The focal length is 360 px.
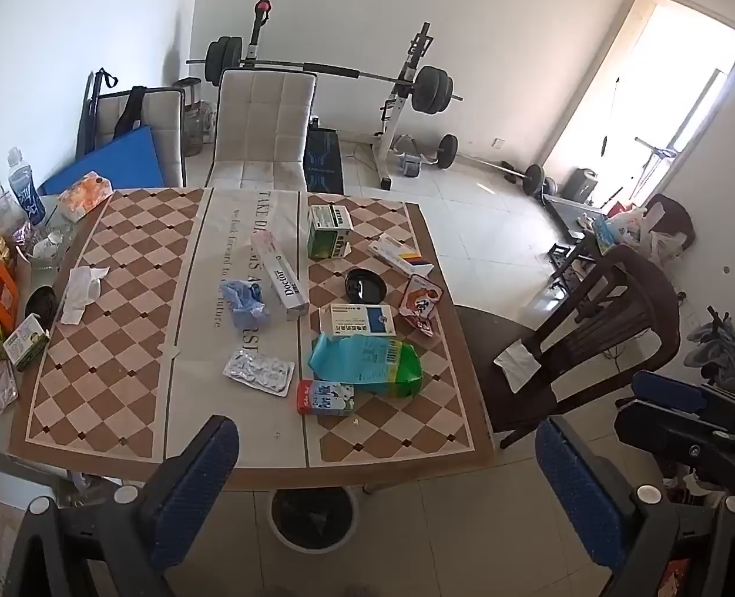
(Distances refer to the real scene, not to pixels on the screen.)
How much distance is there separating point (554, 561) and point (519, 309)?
1.382 m

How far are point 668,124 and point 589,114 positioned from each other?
122.0 cm

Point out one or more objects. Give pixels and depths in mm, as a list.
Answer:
- blue-green bag (365, 363): 601 mm
- Doctor box (279, 280): 672 mm
- white tissue (80, 289): 555 mm
- milk carton (325, 398): 549 mm
- blister pack (259, 371): 581 mm
- white bin (313, 518): 991 mm

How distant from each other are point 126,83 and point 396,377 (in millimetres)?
1712

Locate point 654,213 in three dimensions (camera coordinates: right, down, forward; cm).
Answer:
(188.5, -59.3, 179.0)

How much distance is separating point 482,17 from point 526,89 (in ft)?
2.502

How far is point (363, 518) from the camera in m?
1.075

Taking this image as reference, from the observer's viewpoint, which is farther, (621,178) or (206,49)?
(621,178)

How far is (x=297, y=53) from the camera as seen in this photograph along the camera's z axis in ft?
6.611

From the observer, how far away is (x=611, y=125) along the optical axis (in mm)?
2671

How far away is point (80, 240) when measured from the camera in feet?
2.103

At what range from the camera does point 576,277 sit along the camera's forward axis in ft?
7.512

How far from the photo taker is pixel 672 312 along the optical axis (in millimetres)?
738

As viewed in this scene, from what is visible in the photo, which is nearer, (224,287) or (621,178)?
(224,287)

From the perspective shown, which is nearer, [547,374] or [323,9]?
[547,374]

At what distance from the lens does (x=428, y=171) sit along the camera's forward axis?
8.852 ft

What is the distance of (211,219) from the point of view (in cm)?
77.4

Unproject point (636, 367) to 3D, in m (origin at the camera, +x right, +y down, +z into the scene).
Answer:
(0.760, 0.189, 0.807)
